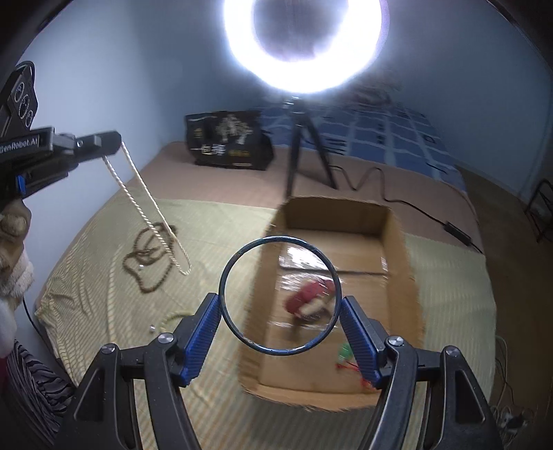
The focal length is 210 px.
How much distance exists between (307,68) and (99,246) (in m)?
0.559

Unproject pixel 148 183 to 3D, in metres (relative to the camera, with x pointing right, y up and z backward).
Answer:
(-0.382, 0.169, -0.525)

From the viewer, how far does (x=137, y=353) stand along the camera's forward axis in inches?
2.52

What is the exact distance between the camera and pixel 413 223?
0.348 metres

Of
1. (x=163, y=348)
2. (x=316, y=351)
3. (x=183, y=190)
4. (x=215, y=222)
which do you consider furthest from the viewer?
(x=183, y=190)

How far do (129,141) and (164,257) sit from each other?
49.1cm

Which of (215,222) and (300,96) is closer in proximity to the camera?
(300,96)

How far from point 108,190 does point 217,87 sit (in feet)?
2.144

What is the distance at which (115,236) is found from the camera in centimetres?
39.0

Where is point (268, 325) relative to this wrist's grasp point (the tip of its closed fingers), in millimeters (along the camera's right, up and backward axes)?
(-13, -68, -118)

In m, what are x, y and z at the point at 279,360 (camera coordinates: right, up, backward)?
(0.001, -0.138, -0.218)

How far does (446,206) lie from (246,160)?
492 millimetres

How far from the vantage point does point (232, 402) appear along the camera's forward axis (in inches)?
7.52

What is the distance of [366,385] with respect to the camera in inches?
7.28

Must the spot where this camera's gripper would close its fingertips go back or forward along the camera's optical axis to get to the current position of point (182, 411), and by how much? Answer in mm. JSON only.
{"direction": "back", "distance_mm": 87}

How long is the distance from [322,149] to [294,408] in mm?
416

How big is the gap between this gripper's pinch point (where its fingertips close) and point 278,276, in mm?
165

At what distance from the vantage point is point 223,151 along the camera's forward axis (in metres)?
0.490

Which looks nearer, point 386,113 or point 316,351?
point 316,351

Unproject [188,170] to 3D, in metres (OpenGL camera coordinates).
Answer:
(-0.253, 0.199, -0.543)

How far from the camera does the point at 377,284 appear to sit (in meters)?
0.272

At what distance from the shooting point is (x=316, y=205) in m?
0.313

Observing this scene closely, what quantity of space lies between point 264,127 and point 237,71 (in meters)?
0.454

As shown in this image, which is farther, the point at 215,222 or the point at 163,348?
the point at 215,222

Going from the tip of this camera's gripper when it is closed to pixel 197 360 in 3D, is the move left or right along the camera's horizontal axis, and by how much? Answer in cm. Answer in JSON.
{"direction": "left", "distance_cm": 3.5}

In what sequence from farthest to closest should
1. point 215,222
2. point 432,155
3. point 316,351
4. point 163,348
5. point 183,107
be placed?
point 183,107 > point 432,155 > point 215,222 > point 316,351 > point 163,348

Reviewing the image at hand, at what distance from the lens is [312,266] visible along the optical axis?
11.76 inches
